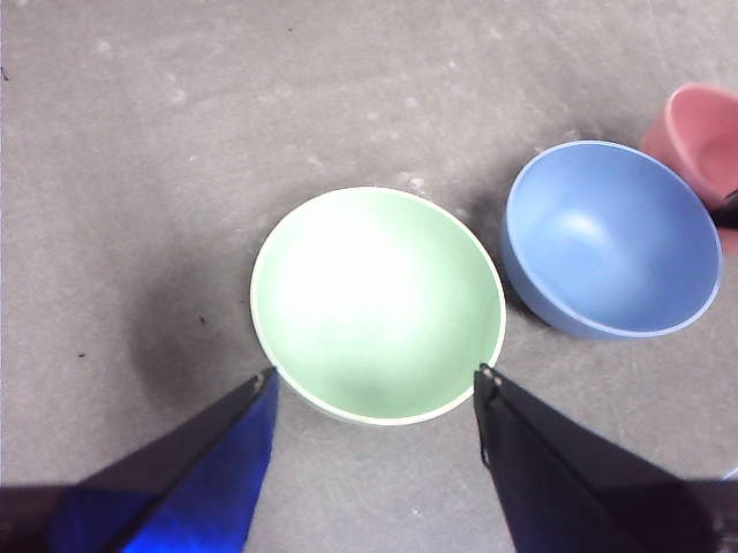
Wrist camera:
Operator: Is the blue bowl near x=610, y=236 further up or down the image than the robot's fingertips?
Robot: In the image, the blue bowl near x=610, y=236 appears further up.
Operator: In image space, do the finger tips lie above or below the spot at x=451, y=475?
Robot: In the 2D image, the finger tips are above the spot at x=451, y=475.
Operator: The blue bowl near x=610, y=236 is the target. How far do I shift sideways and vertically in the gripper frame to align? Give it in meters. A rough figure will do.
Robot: It's 0.19 m to the right and 0.05 m down in the gripper's frame.
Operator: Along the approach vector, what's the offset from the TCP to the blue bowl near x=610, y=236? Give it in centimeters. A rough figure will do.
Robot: The blue bowl near x=610, y=236: 30 cm.
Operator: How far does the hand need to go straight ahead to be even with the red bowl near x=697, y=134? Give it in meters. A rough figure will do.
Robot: About 0.33 m along the axis.
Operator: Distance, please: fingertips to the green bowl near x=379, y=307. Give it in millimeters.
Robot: 244 mm away.
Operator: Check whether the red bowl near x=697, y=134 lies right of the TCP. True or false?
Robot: true
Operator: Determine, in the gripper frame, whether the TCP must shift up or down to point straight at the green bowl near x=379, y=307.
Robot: Shift down.
